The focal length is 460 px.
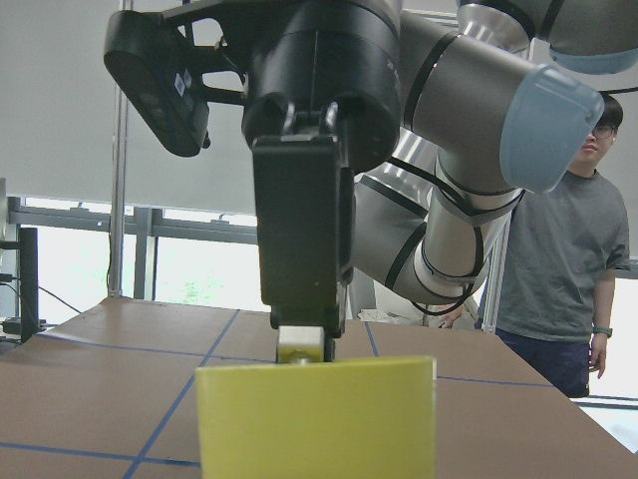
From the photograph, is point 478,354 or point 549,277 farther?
point 549,277

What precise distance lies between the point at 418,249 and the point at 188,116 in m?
0.32

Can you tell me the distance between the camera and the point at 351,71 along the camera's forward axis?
185 mm

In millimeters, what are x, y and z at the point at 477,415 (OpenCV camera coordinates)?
(306, 338, 897)

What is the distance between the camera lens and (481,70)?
29.9 cm

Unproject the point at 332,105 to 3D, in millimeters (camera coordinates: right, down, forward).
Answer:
(5, -51, 174)

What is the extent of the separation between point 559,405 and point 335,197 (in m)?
1.04

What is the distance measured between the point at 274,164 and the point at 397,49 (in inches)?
4.45

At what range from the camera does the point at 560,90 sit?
11.07 inches

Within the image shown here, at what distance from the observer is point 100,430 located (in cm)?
71.4

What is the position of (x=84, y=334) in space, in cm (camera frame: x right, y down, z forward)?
(-56.2, 22.4, 110.7)

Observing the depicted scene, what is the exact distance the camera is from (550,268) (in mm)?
1802

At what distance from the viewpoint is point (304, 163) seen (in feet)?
0.47

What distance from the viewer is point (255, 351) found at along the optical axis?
111.1 centimetres

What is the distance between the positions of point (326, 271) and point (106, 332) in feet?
3.69

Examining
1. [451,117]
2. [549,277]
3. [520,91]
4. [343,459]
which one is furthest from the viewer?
[549,277]

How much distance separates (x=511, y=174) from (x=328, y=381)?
0.23 m

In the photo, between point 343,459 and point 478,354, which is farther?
point 478,354

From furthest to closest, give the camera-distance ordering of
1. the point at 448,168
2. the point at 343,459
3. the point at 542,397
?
1. the point at 542,397
2. the point at 448,168
3. the point at 343,459

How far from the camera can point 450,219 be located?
1.349ft

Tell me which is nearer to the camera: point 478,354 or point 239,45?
point 239,45

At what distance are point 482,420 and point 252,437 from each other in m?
0.86

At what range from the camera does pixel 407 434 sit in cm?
13.1
